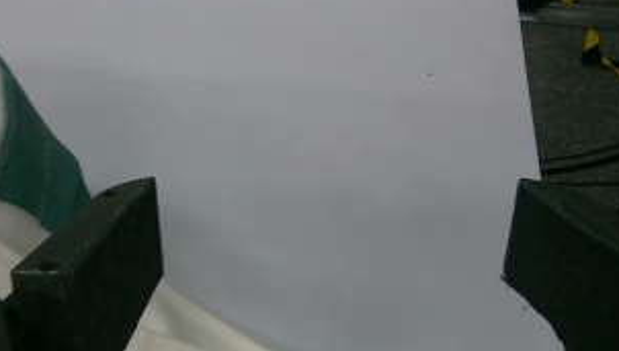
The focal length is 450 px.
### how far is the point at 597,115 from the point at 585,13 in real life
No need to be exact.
373 mm

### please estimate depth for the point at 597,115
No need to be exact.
Maybe 1107 mm.

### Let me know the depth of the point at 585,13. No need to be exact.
It's about 1286 mm away.

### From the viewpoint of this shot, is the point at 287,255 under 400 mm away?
yes

